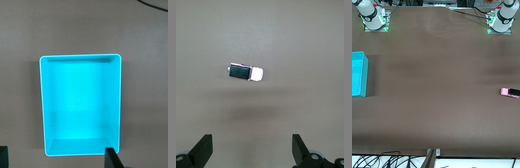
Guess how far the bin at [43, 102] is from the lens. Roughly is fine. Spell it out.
forty-seven centimetres

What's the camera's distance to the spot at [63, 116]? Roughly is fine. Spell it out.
sixty-one centimetres

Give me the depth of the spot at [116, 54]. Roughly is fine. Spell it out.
forty-eight centimetres

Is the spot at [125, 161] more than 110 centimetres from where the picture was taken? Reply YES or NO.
NO

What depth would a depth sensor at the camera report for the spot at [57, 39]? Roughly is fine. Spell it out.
fifty-seven centimetres

